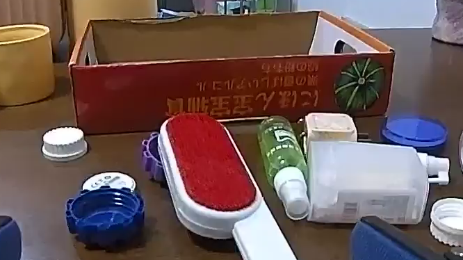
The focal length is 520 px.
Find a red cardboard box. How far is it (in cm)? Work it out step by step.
Position in the image: (284, 64)
Opposite edges: (70, 78), (393, 63)
Apparent size = √((393 - 70)² + (78 - 63)²) = 323 px
Actual size ≈ 32.4 cm
Depth = focal length · actual size / apparent size = 520 · 32.4 / 323 = 52.2 cm
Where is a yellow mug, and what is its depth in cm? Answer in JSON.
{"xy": [10, 60], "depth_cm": 56.5}
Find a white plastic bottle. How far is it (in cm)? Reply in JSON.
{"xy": [357, 180], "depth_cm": 33.2}
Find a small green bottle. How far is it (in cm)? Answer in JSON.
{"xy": [284, 161], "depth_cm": 38.5}
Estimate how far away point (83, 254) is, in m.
0.324
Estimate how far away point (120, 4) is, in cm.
74.0
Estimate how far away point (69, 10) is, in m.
0.755
